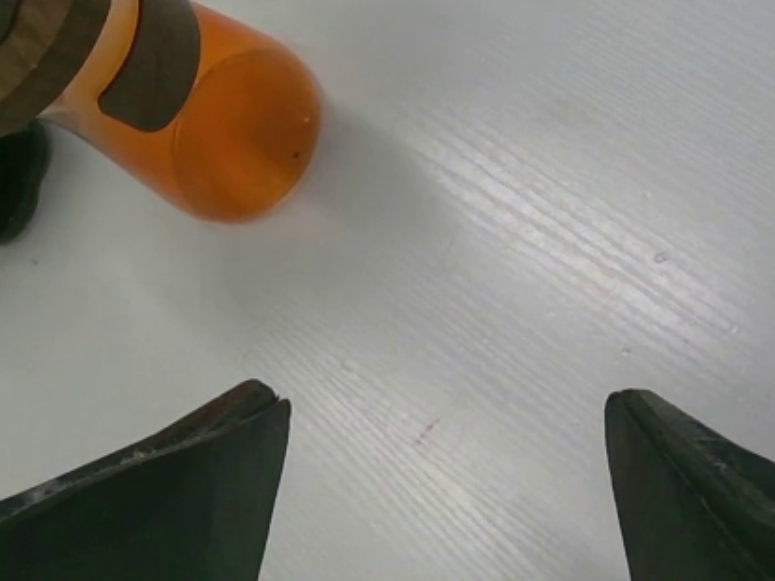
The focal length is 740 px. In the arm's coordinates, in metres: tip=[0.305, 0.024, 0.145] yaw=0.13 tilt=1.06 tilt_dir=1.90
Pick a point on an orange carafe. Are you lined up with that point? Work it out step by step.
Orange carafe: pixel (238, 147)
Going straight down, the gripper lands at: (571, 412)
Gap right in the image ≈ -0.126 m
Gap up in the image ≈ 0.105 m
Image right, in the arm's axes = (cos(yaw), sin(yaw)) = (cos(0.13), sin(0.13)) = (0.992, 0.130)
Image up, in the arm's axes = (-sin(yaw), cos(yaw)) = (-0.130, 0.992)
Move = gap right × image right + gap up × image up = -0.126 × (0.992, 0.130) + 0.105 × (-0.130, 0.992) = (-0.139, 0.088) m
New position = tip + move = (0.305, 0.024) + (-0.139, 0.088) = (0.166, 0.112) m
Distance to move = √((-0.139)² + 0.088²) = 0.165 m
Lined up (within 0.02 m)? 0.165 ≥ 0.02, so no
